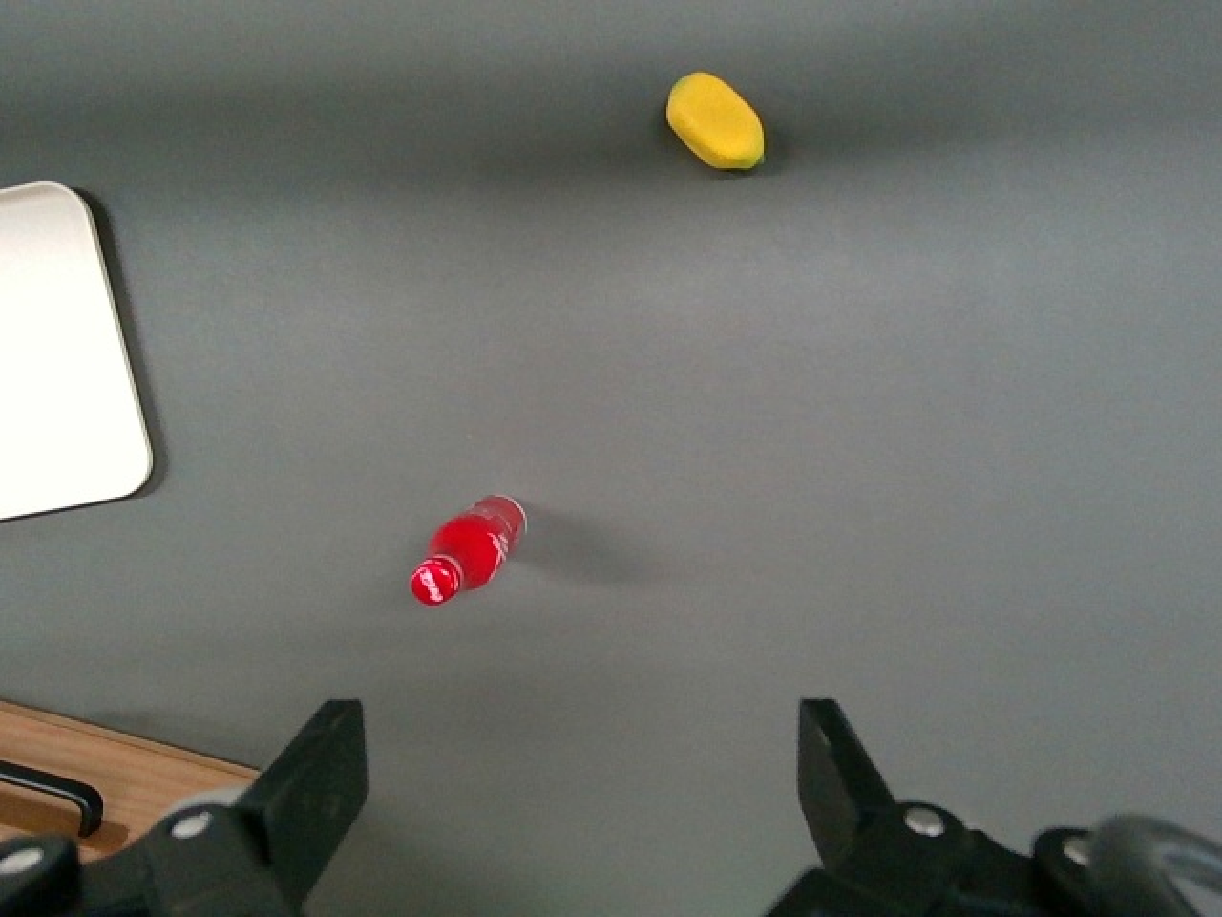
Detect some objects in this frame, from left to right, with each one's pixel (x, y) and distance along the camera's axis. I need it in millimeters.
1. red soda bottle: [466, 551]; 491 mm
2. yellow mango: [703, 109]; 532 mm

